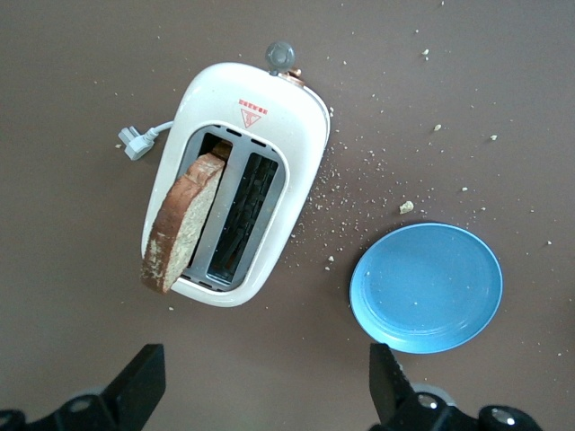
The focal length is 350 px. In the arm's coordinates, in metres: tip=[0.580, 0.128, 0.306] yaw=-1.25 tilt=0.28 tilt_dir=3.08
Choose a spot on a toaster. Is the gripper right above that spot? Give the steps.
Toaster: at (266, 114)
Spot straight below the gripper: (307, 185)
Offset right in the picture ≈ -0.023 m
Offset up in the picture ≈ 0.098 m
Picture right, in the arm's axes = (cos(yaw), sin(yaw)) = (cos(-1.25), sin(-1.25)) = (0.315, -0.949)
Picture up, in the arm's axes = (-sin(yaw), cos(yaw)) = (0.949, 0.315)
Move = offset right × picture right + offset up × picture up = -0.023 × (0.315, -0.949) + 0.098 × (0.949, 0.315) = (0.086, 0.053) m
New position = tip + move = (0.580, 0.128) + (0.086, 0.053) = (0.666, 0.181) m
Distance to move = √(0.086² + 0.053²) = 0.101 m
Lined up (within 0.02 m)? 0.101 ≥ 0.02, so no
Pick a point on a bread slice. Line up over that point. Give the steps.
Bread slice: at (182, 215)
Spot straight below the gripper: (307, 185)
Offset right in the picture ≈ -0.072 m
Offset up in the picture ≈ 0.038 m (measured parallel to the ground, though from here the point appears below the landing spot)
Picture right, in the arm's axes = (cos(yaw), sin(yaw)) = (cos(-1.25), sin(-1.25)) = (0.315, -0.949)
Picture up, in the arm's axes = (-sin(yaw), cos(yaw)) = (0.949, 0.315)
Move = offset right × picture right + offset up × picture up = -0.072 × (0.315, -0.949) + 0.038 × (0.949, 0.315) = (0.013, 0.080) m
New position = tip + move = (0.580, 0.128) + (0.013, 0.080) = (0.593, 0.208) m
Distance to move = √(0.013² + 0.080²) = 0.081 m
Lined up already (within 0.02 m)? 0.081 ≥ 0.02, so no
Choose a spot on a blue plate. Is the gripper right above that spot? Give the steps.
Blue plate: at (426, 291)
Spot straight below the gripper: (307, 185)
Offset right in the picture ≈ 0.165 m
Offset up in the picture ≈ -0.150 m
Picture right, in the arm's axes = (cos(yaw), sin(yaw)) = (cos(-1.25), sin(-1.25)) = (0.315, -0.949)
Picture up, in the arm's axes = (-sin(yaw), cos(yaw)) = (0.949, 0.315)
Move = offset right × picture right + offset up × picture up = 0.165 × (0.315, -0.949) + (-0.150) × (0.949, 0.315) = (-0.090, -0.204) m
New position = tip + move = (0.580, 0.128) + (-0.090, -0.204) = (0.490, -0.076) m
Distance to move = √((-0.090)² + (-0.204)²) = 0.223 m
Lined up (within 0.02 m)? 0.223 ≥ 0.02, so no
